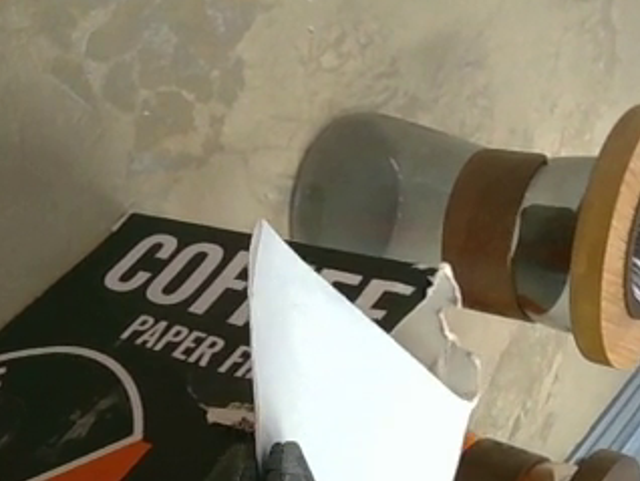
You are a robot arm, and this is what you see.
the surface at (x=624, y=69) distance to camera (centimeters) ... 64.1
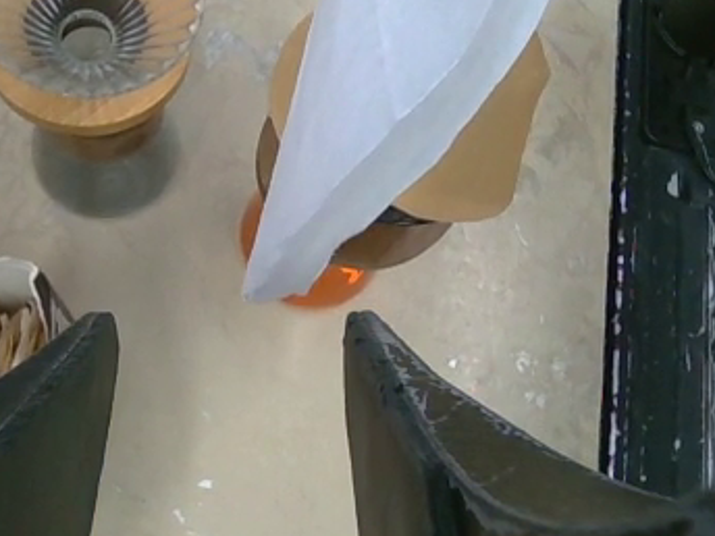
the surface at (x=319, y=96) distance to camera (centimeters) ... 15.9
